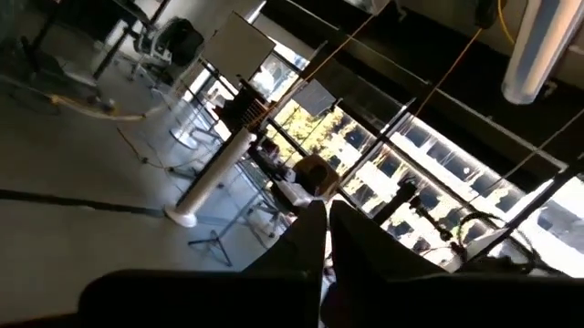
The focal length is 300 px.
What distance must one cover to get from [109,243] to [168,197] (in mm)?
829

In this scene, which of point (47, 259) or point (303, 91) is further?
point (303, 91)

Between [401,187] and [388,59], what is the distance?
283.4 cm

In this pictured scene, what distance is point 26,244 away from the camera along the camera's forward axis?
135.3cm

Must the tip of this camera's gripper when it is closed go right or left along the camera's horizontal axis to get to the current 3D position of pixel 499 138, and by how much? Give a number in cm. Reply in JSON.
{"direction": "right", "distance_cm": 202.9}

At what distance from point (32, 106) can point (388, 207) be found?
8.569 feet

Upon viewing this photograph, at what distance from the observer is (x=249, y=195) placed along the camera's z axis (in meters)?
3.787

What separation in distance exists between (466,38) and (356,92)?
4.287 ft

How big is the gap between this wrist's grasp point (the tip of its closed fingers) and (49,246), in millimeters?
1814

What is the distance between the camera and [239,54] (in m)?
4.117

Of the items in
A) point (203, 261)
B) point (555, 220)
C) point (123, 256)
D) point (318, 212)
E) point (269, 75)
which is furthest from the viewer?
point (269, 75)

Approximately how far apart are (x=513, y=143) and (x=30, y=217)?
148.05 inches

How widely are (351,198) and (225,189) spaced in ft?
5.031

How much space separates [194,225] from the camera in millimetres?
2440

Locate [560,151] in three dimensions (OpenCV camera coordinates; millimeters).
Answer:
(2384, -137, 2615)

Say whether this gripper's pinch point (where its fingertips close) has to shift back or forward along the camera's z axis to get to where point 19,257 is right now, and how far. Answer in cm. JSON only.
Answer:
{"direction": "forward", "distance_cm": 117.8}

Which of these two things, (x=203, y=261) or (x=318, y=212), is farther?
(x=203, y=261)

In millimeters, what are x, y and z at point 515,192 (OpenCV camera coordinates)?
(2181, 256, 2891)

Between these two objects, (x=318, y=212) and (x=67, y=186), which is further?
(x=67, y=186)

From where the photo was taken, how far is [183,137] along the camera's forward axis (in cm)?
372.8

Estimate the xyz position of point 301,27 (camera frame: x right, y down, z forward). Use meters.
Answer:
(0.099, -2.019, 4.258)

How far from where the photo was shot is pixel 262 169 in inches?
93.71

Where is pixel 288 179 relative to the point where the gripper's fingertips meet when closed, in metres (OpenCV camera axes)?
(-0.059, 0.081, 2.332)

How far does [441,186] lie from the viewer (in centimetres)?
321.4

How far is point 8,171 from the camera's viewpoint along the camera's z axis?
1.600 metres

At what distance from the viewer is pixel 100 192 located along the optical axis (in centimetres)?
196.9

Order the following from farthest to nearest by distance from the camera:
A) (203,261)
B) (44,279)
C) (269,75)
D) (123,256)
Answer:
(269,75) > (203,261) > (123,256) > (44,279)
